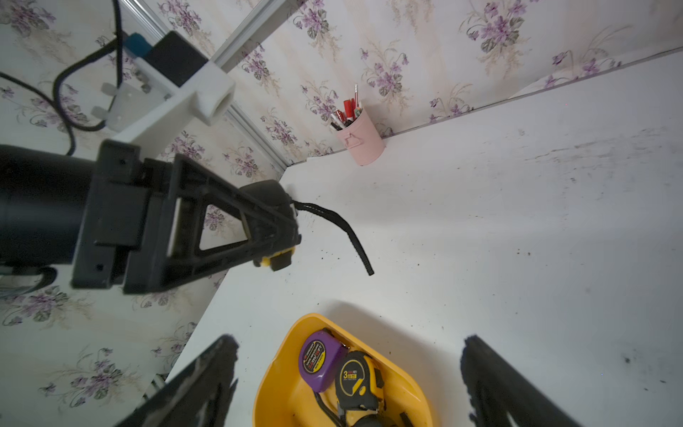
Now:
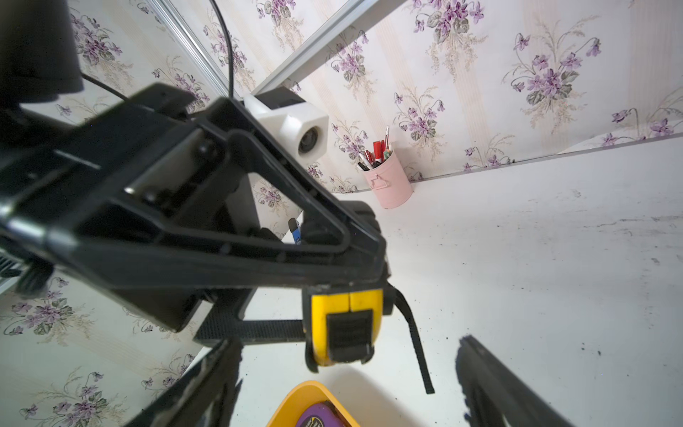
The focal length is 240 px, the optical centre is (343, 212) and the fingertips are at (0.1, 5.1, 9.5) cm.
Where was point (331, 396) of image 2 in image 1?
[328, 321]
